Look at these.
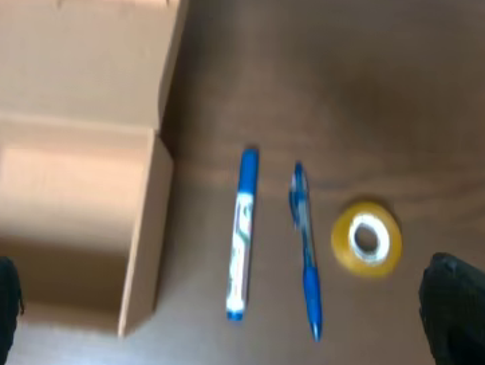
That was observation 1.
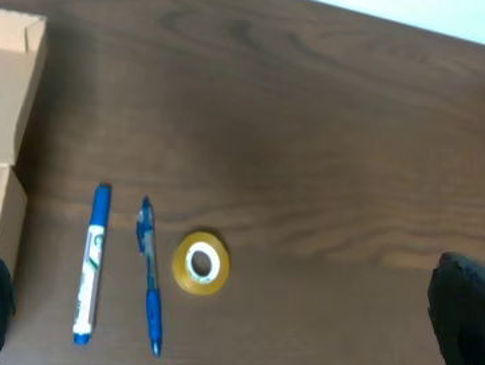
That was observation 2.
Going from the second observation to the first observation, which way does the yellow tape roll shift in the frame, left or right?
right
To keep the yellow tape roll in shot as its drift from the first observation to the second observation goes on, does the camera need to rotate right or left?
left
